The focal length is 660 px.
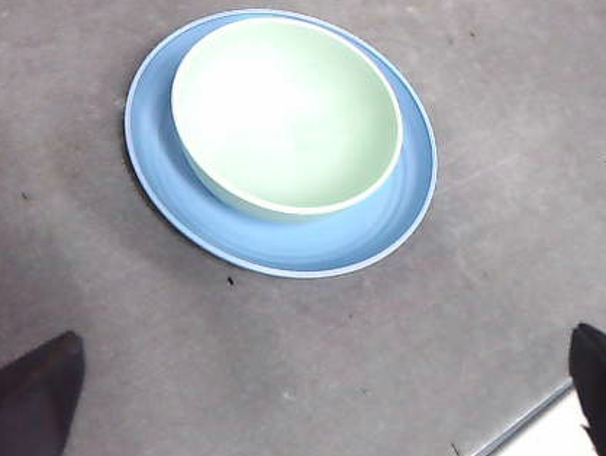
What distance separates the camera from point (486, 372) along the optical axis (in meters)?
0.403

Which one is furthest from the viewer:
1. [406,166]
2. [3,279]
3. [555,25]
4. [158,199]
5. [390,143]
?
[555,25]

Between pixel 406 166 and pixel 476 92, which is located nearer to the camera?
pixel 406 166

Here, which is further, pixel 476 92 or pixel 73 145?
pixel 476 92

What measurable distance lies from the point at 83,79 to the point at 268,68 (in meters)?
0.119

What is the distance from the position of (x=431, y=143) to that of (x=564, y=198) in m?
0.113

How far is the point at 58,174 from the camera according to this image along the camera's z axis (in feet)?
1.283

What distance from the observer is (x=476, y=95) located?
1.652 feet

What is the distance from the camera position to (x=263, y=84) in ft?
1.449

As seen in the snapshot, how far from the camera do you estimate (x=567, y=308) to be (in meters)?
0.437

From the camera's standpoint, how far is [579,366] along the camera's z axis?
117 mm

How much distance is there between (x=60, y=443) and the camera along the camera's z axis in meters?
0.118

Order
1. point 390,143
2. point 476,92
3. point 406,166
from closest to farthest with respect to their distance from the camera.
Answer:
1. point 390,143
2. point 406,166
3. point 476,92

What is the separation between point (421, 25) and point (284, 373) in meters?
0.306

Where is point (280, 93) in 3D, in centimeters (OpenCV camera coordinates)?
(-1.5, -9.2, 44.5)

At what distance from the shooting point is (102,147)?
0.407m

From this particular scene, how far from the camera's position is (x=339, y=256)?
15.85 inches

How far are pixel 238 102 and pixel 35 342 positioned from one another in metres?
0.189

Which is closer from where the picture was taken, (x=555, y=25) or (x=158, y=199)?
(x=158, y=199)

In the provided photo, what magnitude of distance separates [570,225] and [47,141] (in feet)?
1.169

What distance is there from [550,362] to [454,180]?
135 millimetres

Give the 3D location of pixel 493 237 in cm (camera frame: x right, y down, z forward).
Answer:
(13.1, 0.6, 44.8)

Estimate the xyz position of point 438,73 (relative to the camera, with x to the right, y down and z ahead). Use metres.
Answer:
(0.106, -0.121, 0.504)
